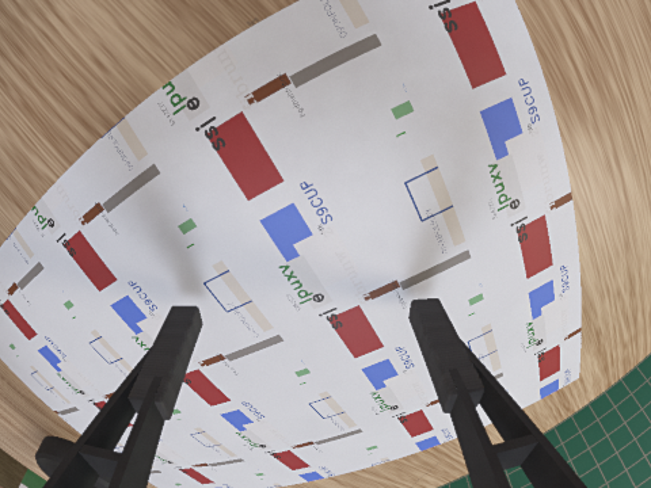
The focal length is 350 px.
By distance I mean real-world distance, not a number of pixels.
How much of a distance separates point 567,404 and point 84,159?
27.0 cm

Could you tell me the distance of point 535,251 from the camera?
0.11 m

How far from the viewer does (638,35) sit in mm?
74

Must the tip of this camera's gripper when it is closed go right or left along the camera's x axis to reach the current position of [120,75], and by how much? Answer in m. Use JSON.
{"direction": "left", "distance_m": 0.054}

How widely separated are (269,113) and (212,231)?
0.04 meters

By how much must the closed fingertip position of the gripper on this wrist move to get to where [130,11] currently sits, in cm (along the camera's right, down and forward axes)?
(-4.9, -9.0, -3.7)

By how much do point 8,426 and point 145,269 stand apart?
26.5 centimetres

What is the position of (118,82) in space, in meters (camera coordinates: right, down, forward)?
(-0.061, -0.048, 0.083)

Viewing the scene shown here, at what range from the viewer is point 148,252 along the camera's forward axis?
0.357 feet

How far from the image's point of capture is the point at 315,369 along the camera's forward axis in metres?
0.14

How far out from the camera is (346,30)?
3.17 inches

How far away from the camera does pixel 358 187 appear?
0.331ft

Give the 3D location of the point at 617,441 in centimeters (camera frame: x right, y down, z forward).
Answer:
(41.7, 28.0, 31.7)

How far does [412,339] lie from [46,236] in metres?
0.15

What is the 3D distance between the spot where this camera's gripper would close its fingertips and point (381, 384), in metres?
0.06

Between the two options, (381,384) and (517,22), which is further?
(381,384)

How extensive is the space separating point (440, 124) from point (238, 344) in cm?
10.5

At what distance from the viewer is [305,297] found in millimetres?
118

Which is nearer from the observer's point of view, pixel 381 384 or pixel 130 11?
pixel 130 11

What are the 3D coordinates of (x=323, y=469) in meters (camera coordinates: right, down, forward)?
(-0.001, 0.133, 0.177)

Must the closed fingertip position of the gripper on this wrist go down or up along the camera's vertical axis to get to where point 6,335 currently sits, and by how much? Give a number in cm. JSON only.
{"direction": "down", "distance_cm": 2.8}

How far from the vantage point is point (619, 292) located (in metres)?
0.12

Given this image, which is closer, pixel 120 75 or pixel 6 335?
pixel 120 75

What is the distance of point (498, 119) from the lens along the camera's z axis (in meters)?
0.09

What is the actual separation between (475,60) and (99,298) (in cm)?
15.5
